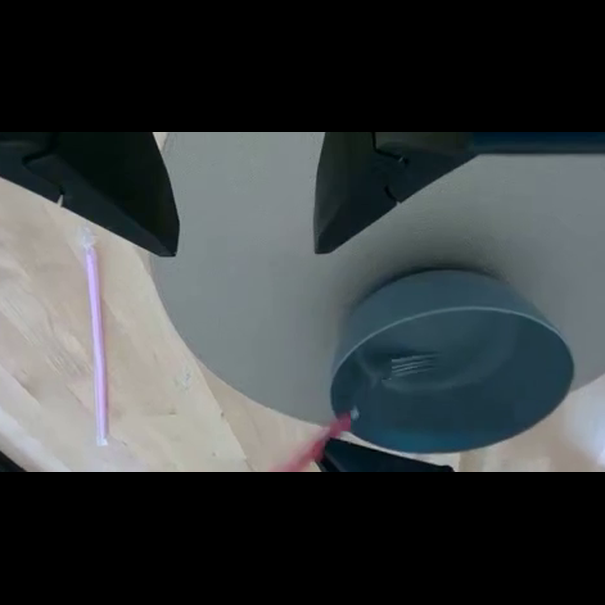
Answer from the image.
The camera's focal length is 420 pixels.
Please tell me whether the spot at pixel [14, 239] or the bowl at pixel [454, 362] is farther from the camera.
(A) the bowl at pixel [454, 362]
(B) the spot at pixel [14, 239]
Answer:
A
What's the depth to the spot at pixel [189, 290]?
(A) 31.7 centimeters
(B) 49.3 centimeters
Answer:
A
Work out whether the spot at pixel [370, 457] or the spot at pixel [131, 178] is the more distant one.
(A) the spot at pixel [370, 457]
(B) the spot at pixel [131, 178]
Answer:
A
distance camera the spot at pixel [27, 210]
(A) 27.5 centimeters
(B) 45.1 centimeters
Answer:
A
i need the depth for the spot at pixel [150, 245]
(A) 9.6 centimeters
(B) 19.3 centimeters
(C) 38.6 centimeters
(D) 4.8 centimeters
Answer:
A
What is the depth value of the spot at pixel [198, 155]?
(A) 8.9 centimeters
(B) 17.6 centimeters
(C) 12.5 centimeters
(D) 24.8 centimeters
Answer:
D
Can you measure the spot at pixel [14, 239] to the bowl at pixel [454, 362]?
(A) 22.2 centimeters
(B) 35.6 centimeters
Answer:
B
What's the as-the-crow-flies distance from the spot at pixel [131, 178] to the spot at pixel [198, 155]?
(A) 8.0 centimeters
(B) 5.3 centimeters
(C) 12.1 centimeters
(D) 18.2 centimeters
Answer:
D
